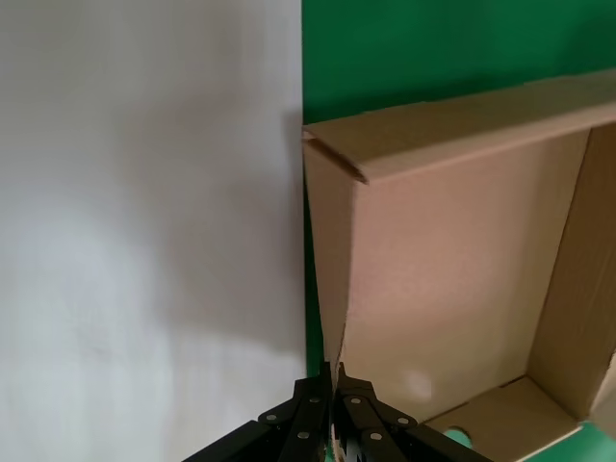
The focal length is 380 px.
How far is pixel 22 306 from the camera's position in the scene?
0.511 feet

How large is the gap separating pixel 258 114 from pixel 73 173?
0.264 ft

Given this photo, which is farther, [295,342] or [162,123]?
[295,342]

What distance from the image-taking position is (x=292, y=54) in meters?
0.170

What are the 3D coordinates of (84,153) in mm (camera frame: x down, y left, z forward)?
(-32, 90, 149)

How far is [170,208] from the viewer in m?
0.167

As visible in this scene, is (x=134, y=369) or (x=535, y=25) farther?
(x=535, y=25)

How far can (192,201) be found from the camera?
17.0 cm

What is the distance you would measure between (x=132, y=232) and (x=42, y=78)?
0.217 feet

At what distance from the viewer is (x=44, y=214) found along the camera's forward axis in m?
0.149

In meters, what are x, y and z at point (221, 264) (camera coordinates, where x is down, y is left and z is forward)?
(0.015, 0.043, 0.183)

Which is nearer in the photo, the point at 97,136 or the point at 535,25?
the point at 97,136

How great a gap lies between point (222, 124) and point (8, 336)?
0.418 ft

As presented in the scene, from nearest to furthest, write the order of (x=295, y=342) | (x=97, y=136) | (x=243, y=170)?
(x=97, y=136)
(x=243, y=170)
(x=295, y=342)

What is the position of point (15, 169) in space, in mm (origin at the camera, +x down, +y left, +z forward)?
(-24, 111, 141)

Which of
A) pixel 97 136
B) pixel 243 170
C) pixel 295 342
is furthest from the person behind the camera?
pixel 295 342

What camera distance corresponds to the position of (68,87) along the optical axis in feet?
0.465

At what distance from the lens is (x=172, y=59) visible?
0.502 ft

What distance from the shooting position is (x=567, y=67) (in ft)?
0.749

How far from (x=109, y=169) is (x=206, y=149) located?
4.0cm

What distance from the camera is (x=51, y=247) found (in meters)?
0.154

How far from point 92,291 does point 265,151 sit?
0.099m
